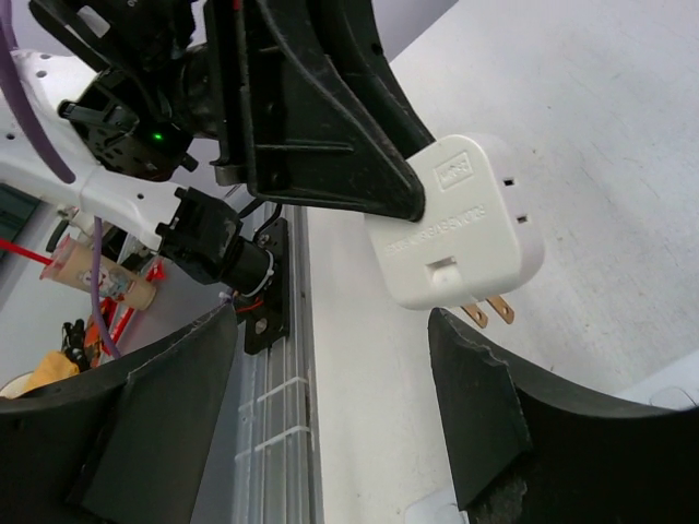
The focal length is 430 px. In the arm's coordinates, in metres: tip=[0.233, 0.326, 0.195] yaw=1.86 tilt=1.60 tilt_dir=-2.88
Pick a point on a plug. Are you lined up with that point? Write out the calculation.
Plug: pixel (474, 248)
Where the gripper would land if lowered straight down: (530, 449)
Gap right in the image ≈ 0.050 m (measured parallel to the ground, though from here the point appears left of the landing spot)
Gap up in the image ≈ 0.014 m
Image right, in the arm's axes = (cos(yaw), sin(yaw)) = (cos(1.86), sin(1.86)) = (-0.285, 0.958)
Image up, in the arm's axes = (-sin(yaw), cos(yaw)) = (-0.958, -0.285)
Move = gap right × image right + gap up × image up = 0.050 × (-0.285, 0.958) + 0.014 × (-0.958, -0.285) = (-0.028, 0.044) m
New position = tip + move = (0.233, 0.326) + (-0.028, 0.044) = (0.205, 0.370) m
Distance to move = √((-0.028)² + 0.044²) = 0.052 m
Lined up (within 0.02 m)? 0.052 ≥ 0.02, so no
